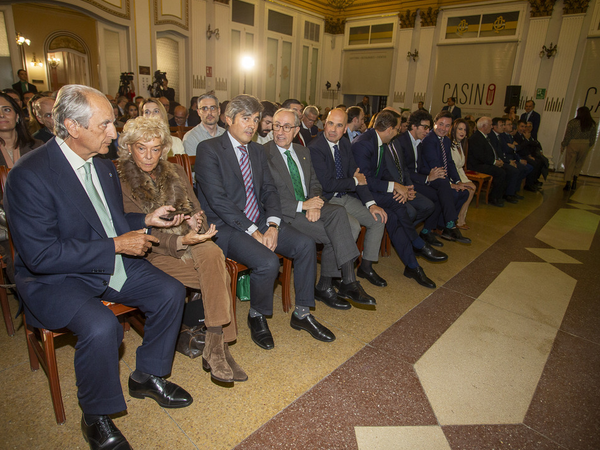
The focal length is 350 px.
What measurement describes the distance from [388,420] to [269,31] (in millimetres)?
11748

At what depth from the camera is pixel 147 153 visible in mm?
1865

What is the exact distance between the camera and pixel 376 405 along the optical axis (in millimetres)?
1743

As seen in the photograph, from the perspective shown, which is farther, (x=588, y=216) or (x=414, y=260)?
(x=588, y=216)

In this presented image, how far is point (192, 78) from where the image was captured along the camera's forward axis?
30.5ft

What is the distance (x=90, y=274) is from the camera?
157 cm

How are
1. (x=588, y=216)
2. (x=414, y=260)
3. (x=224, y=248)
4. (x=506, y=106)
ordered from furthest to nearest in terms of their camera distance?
(x=506, y=106)
(x=588, y=216)
(x=414, y=260)
(x=224, y=248)

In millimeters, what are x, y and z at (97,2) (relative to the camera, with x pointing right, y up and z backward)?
(-4246, 4682, -7262)

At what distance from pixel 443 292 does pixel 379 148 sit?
1447 millimetres

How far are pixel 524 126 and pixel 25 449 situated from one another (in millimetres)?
8429

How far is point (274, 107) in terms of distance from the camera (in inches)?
148

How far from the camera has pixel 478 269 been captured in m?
3.35

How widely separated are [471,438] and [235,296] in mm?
1354

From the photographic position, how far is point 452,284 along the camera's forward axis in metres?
3.03

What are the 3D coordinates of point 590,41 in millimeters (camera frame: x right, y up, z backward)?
(7148, 4503, -8246)

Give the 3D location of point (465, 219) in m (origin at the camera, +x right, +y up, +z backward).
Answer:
(2.30, 0.07, -4.77)

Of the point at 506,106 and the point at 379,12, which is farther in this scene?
the point at 379,12

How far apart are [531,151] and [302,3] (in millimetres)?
8852

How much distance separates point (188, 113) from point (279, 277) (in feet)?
18.2

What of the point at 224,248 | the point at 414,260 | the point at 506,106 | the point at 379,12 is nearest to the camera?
the point at 224,248

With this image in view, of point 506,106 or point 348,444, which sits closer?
point 348,444

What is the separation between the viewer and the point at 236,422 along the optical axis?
1618 mm

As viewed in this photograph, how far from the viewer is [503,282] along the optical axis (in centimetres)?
310
